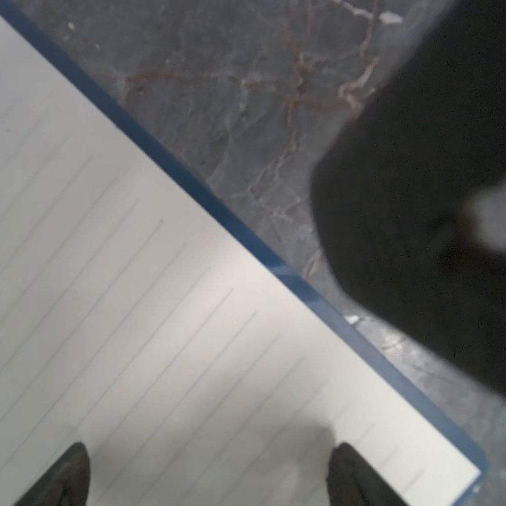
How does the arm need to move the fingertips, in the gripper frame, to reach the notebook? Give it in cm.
Left by 6.4 cm, up by 3.5 cm and forward by 2.6 cm.
